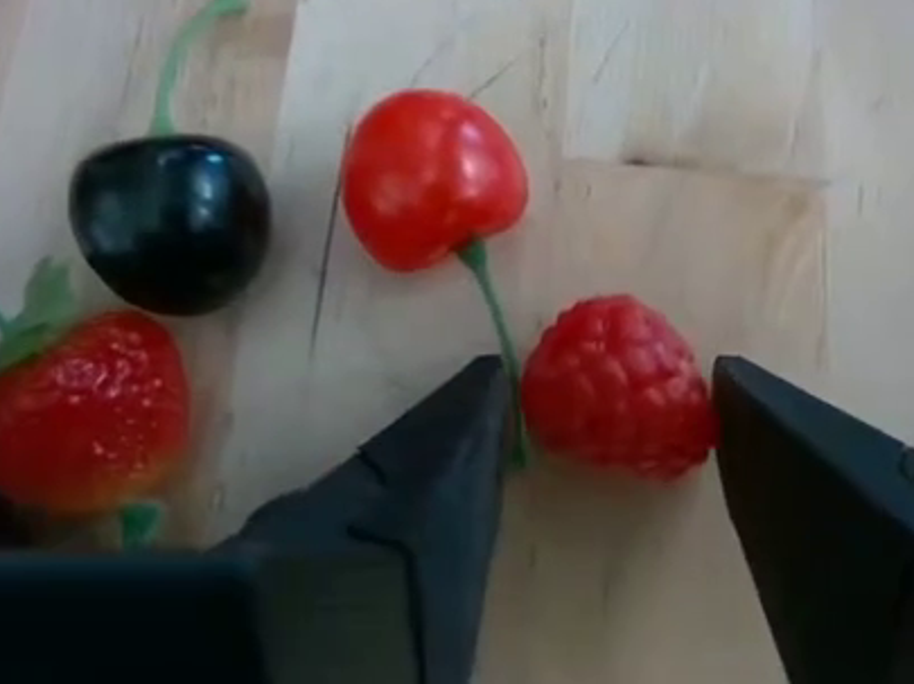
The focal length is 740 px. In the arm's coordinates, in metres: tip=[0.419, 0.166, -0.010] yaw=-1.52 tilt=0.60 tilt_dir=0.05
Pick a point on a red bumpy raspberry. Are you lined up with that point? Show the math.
Red bumpy raspberry: pixel (617, 389)
Going straight down, the gripper lands at: (624, 400)
Offset right in the picture ≈ -0.003 m
Offset up in the picture ≈ 0.000 m
Picture right, in the arm's axes = (cos(yaw), sin(yaw)) = (cos(-1.52), sin(-1.52)) = (0.051, -0.999)
Picture up, in the arm's axes = (-sin(yaw), cos(yaw)) = (0.999, 0.051)
Move = offset right · picture right + offset up · picture up = -0.003 · (0.051, -0.999) + 0.000 · (0.999, 0.051) = (0.000, 0.003) m
Target = tip + move = (0.419, 0.166) + (0.000, 0.003) = (0.419, 0.169) m
Distance to move = √(0.000² + 0.003²) = 0.003 m
Lined up (within 0.02 m)? 0.003 < 0.02, so yes
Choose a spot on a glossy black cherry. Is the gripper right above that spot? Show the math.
Glossy black cherry: pixel (174, 222)
Going straight down, the gripper lands at: (624, 400)
Offset right in the picture ≈ -0.060 m
Offset up in the picture ≈ 0.020 m
Picture right, in the arm's axes = (cos(yaw), sin(yaw)) = (cos(-1.52), sin(-1.52)) = (0.051, -0.999)
Picture up, in the arm's axes = (-sin(yaw), cos(yaw)) = (0.999, 0.051)
Move = offset right · picture right + offset up · picture up = -0.060 · (0.051, -0.999) + 0.020 · (0.999, 0.051) = (0.017, 0.061) m
Target = tip + move = (0.419, 0.166) + (0.017, 0.061) = (0.436, 0.227) m
Distance to move = √(0.017² + 0.061²) = 0.063 m
Lined up (within 0.02 m)? 0.063 ≥ 0.02, so no
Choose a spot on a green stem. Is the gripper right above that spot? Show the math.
Green stem: pixel (486, 294)
Going straight down, the gripper lands at: (624, 400)
Offset right in the picture ≈ -0.021 m
Offset up in the picture ≈ 0.016 m
Picture right, in the arm's axes = (cos(yaw), sin(yaw)) = (cos(-1.52), sin(-1.52)) = (0.051, -0.999)
Picture up, in the arm's axes = (-sin(yaw), cos(yaw)) = (0.999, 0.051)
Move = offset right · picture right + offset up · picture up = -0.021 · (0.051, -0.999) + 0.016 · (0.999, 0.051) = (0.015, 0.022) m
Target = tip + move = (0.419, 0.166) + (0.015, 0.022) = (0.434, 0.188) m
Distance to move = √(0.015² + 0.022²) = 0.027 m
Lined up (within 0.02 m)? 0.027 ≥ 0.02, so no
